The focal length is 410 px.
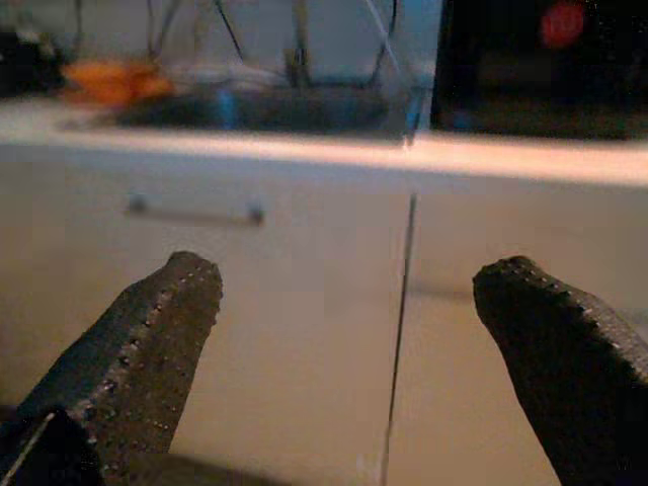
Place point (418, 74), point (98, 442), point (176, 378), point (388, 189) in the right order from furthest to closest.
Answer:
point (418, 74)
point (388, 189)
point (176, 378)
point (98, 442)

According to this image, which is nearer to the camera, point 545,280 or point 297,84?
point 545,280

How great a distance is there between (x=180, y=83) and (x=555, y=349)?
89.5 cm

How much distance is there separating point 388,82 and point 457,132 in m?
0.369

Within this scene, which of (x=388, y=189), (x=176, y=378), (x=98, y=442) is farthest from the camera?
(x=388, y=189)

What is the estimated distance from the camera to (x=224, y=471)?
819 mm

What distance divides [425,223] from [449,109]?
0.602 feet

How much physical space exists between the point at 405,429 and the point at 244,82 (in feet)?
2.370

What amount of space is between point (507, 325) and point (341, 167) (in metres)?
0.402

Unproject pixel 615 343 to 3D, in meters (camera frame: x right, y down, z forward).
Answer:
(0.046, 0.017, 0.065)

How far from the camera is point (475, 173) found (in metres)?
0.445

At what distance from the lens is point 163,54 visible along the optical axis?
36.77 inches

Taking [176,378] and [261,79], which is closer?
[176,378]

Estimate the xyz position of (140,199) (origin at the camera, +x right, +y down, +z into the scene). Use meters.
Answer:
(-0.259, -0.054, 0.575)

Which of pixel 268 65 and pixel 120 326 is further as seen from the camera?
pixel 268 65

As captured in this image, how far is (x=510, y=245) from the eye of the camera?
46.7 centimetres

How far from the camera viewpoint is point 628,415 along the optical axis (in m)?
0.065

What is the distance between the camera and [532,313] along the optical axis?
0.272 feet

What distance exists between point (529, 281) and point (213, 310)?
7.1cm

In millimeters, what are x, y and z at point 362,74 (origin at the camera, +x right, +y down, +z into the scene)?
(81, -345, 861)

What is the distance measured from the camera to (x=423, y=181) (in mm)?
463

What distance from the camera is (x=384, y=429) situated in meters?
0.685

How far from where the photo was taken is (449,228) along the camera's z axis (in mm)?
479
